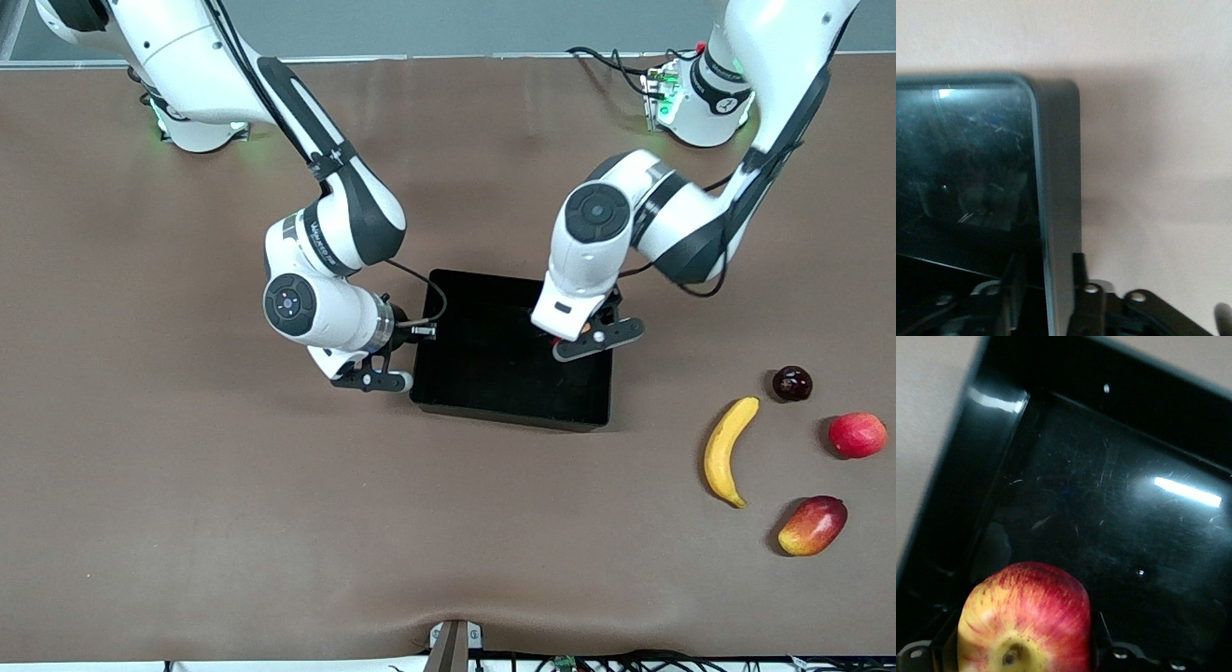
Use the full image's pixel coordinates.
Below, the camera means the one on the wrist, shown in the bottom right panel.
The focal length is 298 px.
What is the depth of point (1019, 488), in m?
0.259
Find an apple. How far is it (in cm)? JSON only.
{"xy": [1025, 635], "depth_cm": 12.8}
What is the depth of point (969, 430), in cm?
17.6
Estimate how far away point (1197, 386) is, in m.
0.145
